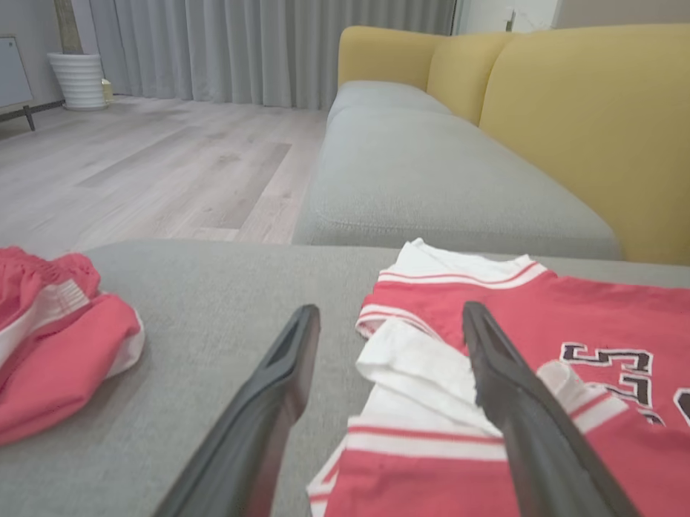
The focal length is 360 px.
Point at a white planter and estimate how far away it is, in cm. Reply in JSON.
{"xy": [79, 81], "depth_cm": 244.9}
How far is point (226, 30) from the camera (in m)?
3.023
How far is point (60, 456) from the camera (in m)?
0.177
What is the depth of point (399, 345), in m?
0.216
